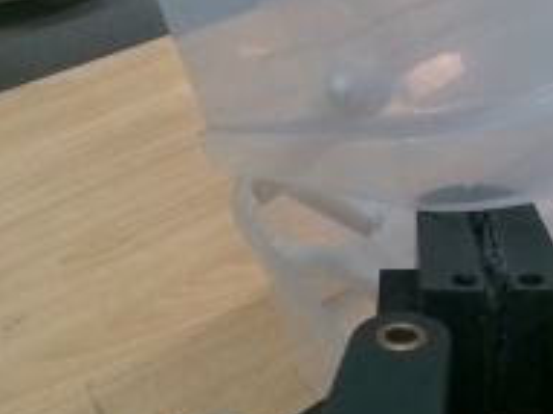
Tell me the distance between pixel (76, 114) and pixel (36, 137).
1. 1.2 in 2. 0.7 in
1
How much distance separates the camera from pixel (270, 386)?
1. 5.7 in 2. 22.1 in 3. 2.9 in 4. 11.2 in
4
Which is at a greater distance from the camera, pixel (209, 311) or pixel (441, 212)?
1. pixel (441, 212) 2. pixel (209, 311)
2
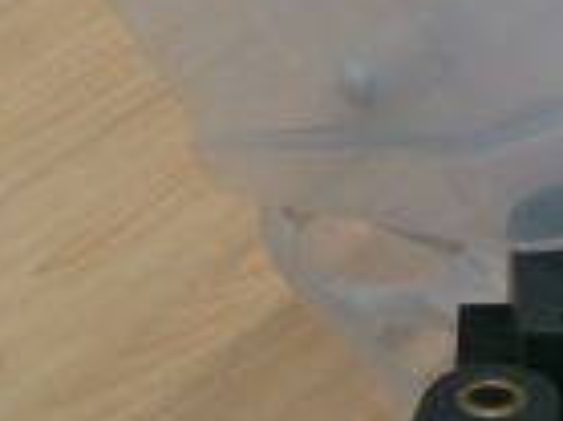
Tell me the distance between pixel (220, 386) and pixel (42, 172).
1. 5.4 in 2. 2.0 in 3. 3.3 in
1
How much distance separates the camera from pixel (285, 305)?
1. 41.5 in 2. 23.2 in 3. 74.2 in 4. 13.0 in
4
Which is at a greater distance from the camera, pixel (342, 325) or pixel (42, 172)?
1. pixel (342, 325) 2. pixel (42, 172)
2
